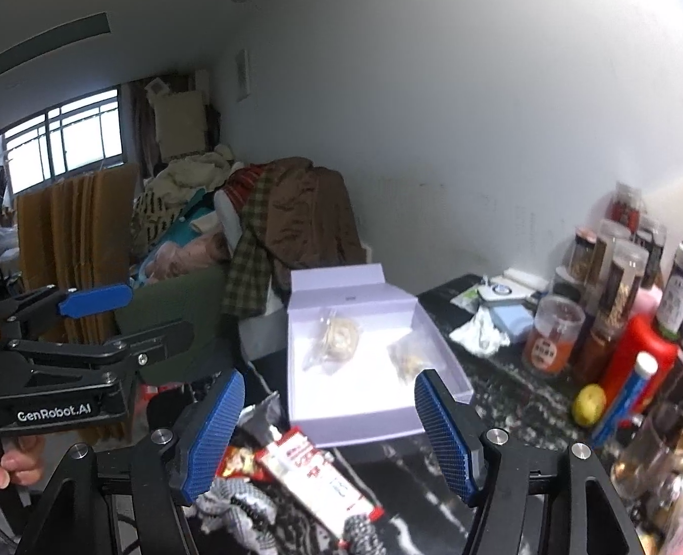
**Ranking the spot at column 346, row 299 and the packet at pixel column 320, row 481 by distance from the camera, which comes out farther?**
spot at column 346, row 299

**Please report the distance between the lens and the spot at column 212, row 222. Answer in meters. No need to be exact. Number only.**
1.48

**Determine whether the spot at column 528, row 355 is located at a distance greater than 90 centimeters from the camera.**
nope

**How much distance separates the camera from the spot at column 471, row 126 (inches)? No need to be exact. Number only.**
25

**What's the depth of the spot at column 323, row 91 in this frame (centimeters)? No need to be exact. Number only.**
109

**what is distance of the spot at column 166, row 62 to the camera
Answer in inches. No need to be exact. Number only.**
83

